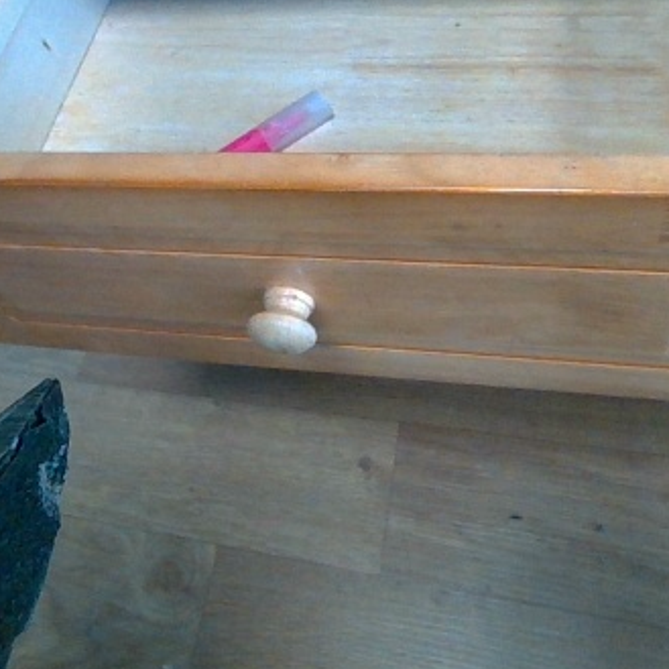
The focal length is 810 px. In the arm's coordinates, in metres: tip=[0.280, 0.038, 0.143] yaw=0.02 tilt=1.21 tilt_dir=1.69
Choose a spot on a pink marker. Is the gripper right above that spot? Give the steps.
Pink marker: pixel (275, 127)
Where the gripper would land: below the picture
Offset right in the picture ≈ -0.071 m
Offset up in the picture ≈ 0.228 m
Picture right, in the arm's axes = (cos(yaw), sin(yaw)) = (cos(0.02), sin(0.02)) = (1.000, 0.020)
Picture up, in the arm's axes = (-sin(yaw), cos(yaw)) = (-0.020, 1.000)
Move = offset right × picture right + offset up × picture up = -0.071 × (1.000, 0.020) + 0.228 × (-0.020, 1.000) = (-0.076, 0.227) m
Target = tip + move = (0.280, 0.038) + (-0.076, 0.227) = (0.204, 0.265) m
Distance to move = √((-0.076)² + 0.227²) = 0.239 m
Lined up (within 0.02 m)? 0.239 ≥ 0.02, so no
